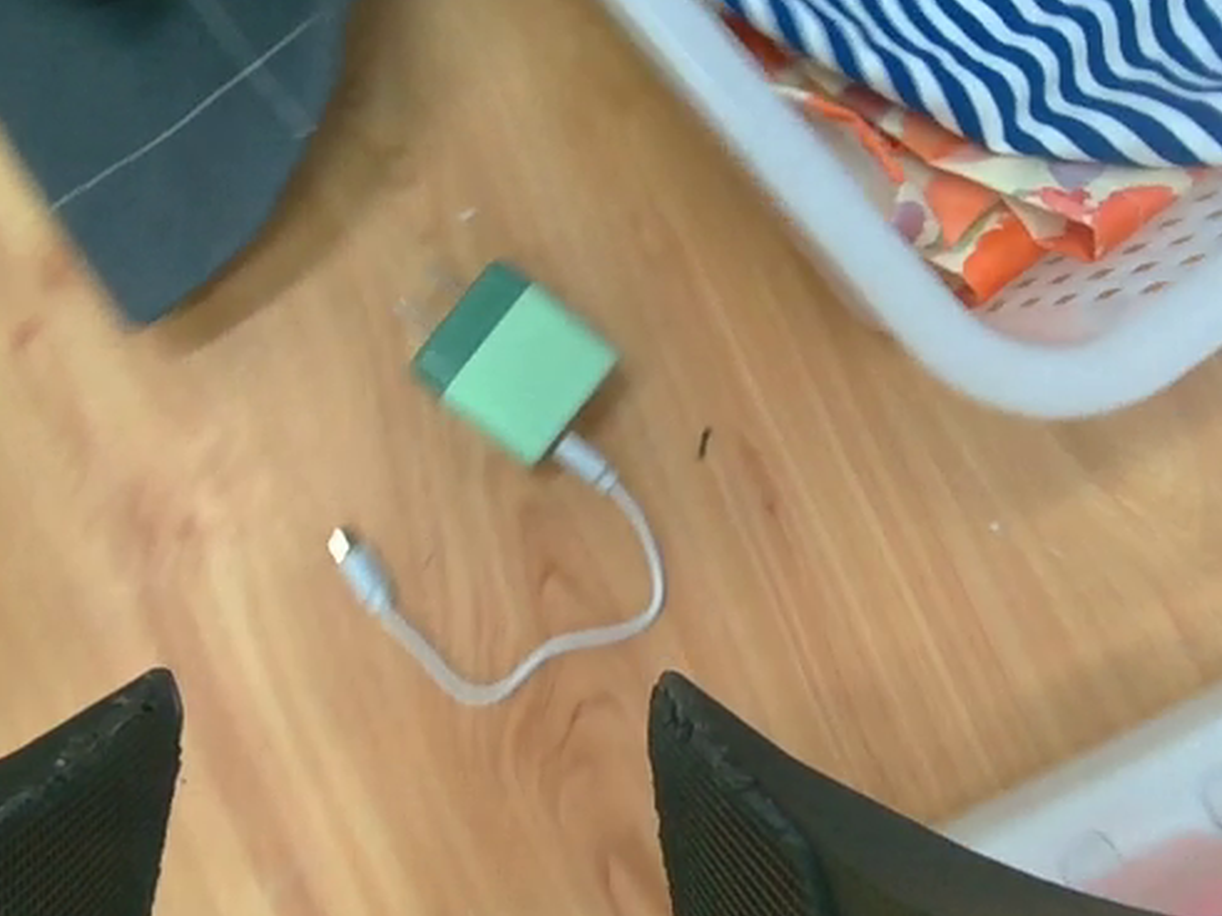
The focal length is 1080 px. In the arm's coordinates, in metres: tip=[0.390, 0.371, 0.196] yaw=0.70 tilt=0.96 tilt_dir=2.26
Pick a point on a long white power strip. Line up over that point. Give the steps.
Long white power strip: at (1215, 770)
Where the gripper would land: (432, 675)
Offset right in the picture ≈ 0.207 m
Offset up in the picture ≈ -0.025 m
Picture right, in the arm's axes = (cos(yaw), sin(yaw)) = (cos(0.70), sin(0.70)) = (0.765, 0.644)
Picture up, in the arm's axes = (-sin(yaw), cos(yaw)) = (-0.644, 0.765)
Move = offset right · picture right + offset up · picture up = 0.207 · (0.765, 0.644) + (-0.025) · (-0.644, 0.765) = (0.174, 0.114) m
Goal = tip + move = (0.390, 0.371) + (0.174, 0.114) = (0.564, 0.485) m
Distance to move = √(0.174² + 0.114²) = 0.208 m
Lined up before the move (within 0.02 m)? 0.208 ≥ 0.02, so no
